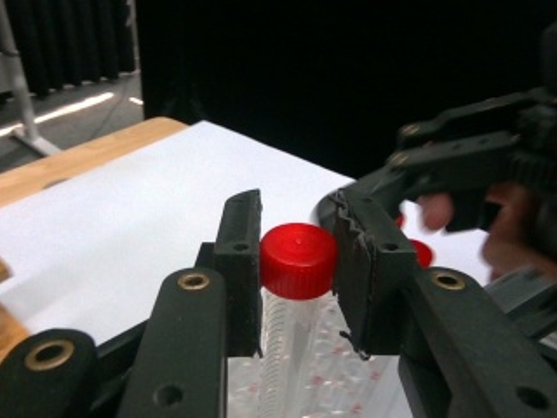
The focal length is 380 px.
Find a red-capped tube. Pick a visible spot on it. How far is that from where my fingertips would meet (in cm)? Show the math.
Where the fingertips would meet: pixel (294, 234), depth ≈ 11.4 cm
Red-capped tube: pixel (295, 288), depth ≈ 8.8 cm
Ahead = object depth - fingertip depth = 8.8 - 11.4 = -2.6 cm
Right of the fingertips ≈ -0.2 cm
Down from the fingertips ≈ 1.1 cm
Distance = √(ahead² + right² + down²) = √((-2.6)² + (-0.2)² + 1.1²) = 2.8 cm
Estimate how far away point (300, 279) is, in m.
0.086
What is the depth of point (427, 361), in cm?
6.6
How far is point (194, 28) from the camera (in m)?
1.396
